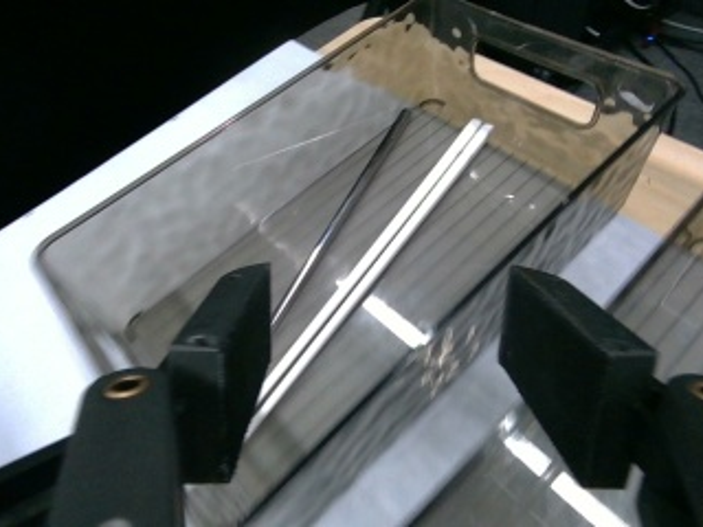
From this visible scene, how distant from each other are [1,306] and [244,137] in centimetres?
19.0

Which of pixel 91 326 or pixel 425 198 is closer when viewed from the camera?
pixel 91 326

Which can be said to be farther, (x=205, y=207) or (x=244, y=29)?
(x=244, y=29)

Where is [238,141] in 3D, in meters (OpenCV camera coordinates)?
(-0.060, -0.065, 0.251)

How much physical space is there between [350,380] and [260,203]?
121mm

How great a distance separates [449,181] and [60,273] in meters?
0.216

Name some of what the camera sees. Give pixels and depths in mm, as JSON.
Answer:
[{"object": "thin dark rod", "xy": [341, 220], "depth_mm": 290}]

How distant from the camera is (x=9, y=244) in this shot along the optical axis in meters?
0.316

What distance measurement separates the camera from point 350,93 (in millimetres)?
290

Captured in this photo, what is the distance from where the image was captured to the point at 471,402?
0.221 metres

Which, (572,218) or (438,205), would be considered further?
(438,205)

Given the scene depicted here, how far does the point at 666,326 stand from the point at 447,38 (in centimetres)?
20.4

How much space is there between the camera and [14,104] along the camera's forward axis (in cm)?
38.2

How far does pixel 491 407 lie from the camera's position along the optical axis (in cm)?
21.9

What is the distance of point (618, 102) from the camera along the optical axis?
0.239m

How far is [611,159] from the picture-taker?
19.4cm

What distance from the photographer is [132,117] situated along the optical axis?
0.456 meters

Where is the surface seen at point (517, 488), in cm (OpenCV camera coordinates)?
(6.9, 9.4, 20.0)
